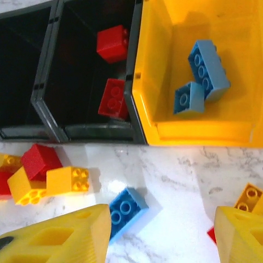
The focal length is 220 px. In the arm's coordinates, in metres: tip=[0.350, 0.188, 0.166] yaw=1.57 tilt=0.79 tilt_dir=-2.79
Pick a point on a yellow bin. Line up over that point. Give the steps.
Yellow bin: pixel (206, 128)
Spot straight below the gripper: (210, 207)
Offset right in the picture ≈ 0.007 m
Offset up in the picture ≈ 0.072 m
Picture right, in the arm's axes = (cos(yaw), sin(yaw)) = (cos(1.57), sin(1.57)) = (0.001, 1.000)
Picture up, in the arm's axes = (-sin(yaw), cos(yaw)) = (-1.000, 0.001)
Move = offset right × picture right + offset up × picture up = 0.007 × (0.001, 1.000) + 0.072 × (-1.000, 0.001) = (-0.072, 0.007) m
Goal = tip + move = (0.350, 0.188) + (-0.072, 0.007) = (0.278, 0.195) m
Distance to move = √((-0.072)² + 0.007²) = 0.072 m
Already lined up (within 0.02 m)? 0.072 ≥ 0.02, so no
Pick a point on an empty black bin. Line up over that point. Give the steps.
Empty black bin: pixel (13, 77)
Spot straight below the gripper: (210, 207)
Offset right in the picture ≈ -0.280 m
Offset up in the picture ≈ 0.187 m
Picture right, in the arm's axes = (cos(yaw), sin(yaw)) = (cos(1.57), sin(1.57)) = (0.001, 1.000)
Picture up, in the arm's axes = (-sin(yaw), cos(yaw)) = (-1.000, 0.001)
Move = offset right × picture right + offset up × picture up = -0.280 × (0.001, 1.000) + 0.187 × (-1.000, 0.001) = (-0.187, -0.280) m
Goal = tip + move = (0.350, 0.188) + (-0.187, -0.280) = (0.163, -0.092) m
Distance to move = √((-0.187)² + (-0.280)²) = 0.337 m
Already lined up (within 0.02 m)? 0.337 ≥ 0.02, so no
